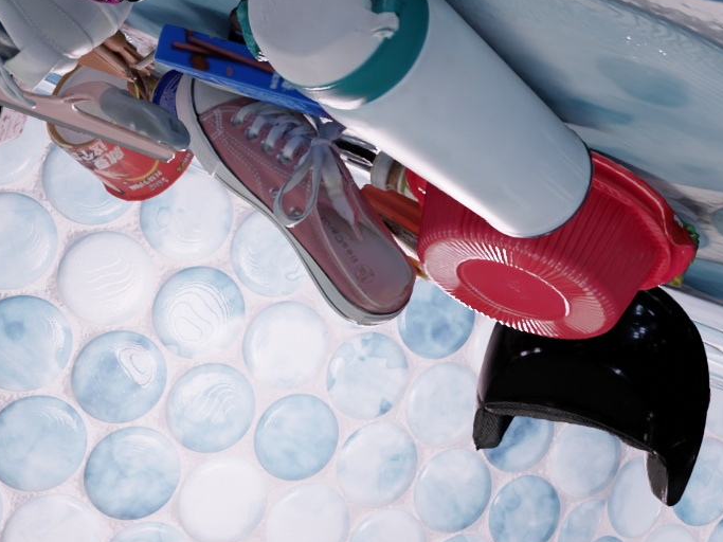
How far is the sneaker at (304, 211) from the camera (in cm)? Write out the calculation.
Opposite edges: (172, 69), (399, 315)
Physical span parallel to the image plane ≈ 23.5 cm
Span in the image = √((399 - 172)² + (315 - 69)²) = 335 px
Focal length ≈ 970 px
Depth = focal length · physical span / span in the image = 970 · 23.5 / 335 = 68.0 cm
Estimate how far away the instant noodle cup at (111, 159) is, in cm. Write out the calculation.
Opposite edges: (58, 82), (166, 190)
Physical span parallel to the image plane ≈ 16.0 cm
Span in the image = √((166 - 58)² + (190 - 82)²) = 153 px
Depth = focal length · physical span / span in the image = 970 · 16.0 / 153 = 101.4 cm
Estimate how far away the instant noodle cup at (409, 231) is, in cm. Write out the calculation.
Opposite edges: (387, 189), (473, 309)
Physical span parallel to the image plane ≈ 13.6 cm
Span in the image = √((473 - 387)² + (309 - 189)²) = 148 px
Depth = focal length · physical span / span in the image = 970 · 13.6 / 148 = 89.1 cm
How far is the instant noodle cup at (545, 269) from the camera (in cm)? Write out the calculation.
Opposite edges: (420, 262), (691, 235)
Physical span parallel to the image plane ≈ 17.7 cm
Span in the image = √((691 - 420)² + (262 - 235)²) = 272 px
Depth = focal length · physical span / span in the image = 970 · 17.7 / 272 = 63.1 cm
